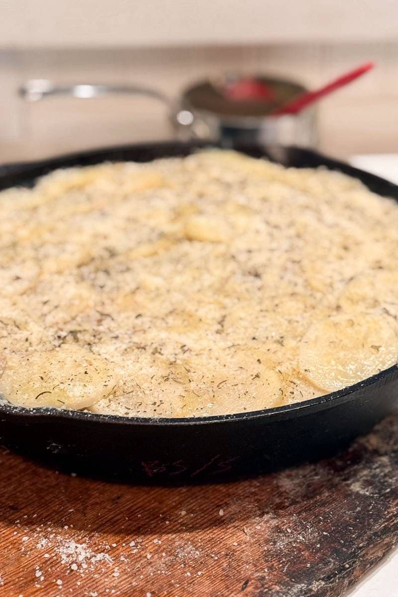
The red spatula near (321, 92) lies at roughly 41.4 inches from the camera.
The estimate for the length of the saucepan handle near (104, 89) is 7.7 inches.
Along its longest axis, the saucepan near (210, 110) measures 13.3 inches.
